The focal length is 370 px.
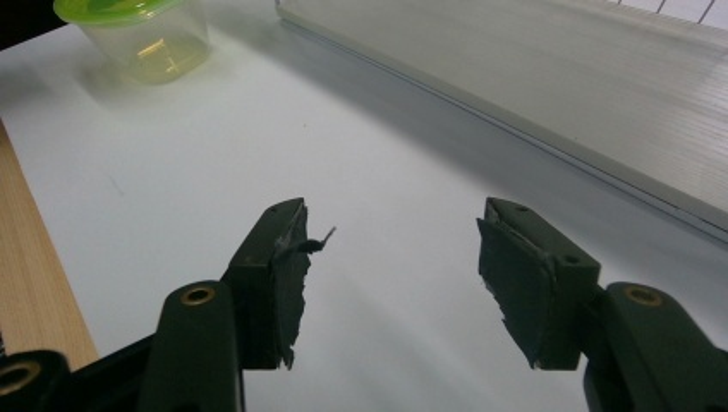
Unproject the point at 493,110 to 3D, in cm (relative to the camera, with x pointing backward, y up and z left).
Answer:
(-22.6, 5.7, -7.9)

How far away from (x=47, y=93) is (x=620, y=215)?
0.424 meters

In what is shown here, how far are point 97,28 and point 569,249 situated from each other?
0.327m

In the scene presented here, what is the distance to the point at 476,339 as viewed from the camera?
159mm

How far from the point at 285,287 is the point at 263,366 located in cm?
1.6

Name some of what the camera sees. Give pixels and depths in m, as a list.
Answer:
- bowl [136,33]: 0.270 m

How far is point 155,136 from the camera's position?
10.32 inches

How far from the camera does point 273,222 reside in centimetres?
8.8

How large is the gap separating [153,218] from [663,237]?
26.9cm

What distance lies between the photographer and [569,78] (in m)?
0.230

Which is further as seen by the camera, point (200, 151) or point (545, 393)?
point (200, 151)

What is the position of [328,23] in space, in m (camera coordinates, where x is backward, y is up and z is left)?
(-0.303, 0.149, 0.028)

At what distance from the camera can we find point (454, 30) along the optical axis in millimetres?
278

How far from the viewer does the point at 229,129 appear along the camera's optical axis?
0.847 ft

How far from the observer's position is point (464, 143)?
22.8 centimetres

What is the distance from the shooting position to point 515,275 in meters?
0.083

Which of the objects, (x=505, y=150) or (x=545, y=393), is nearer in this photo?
(x=545, y=393)
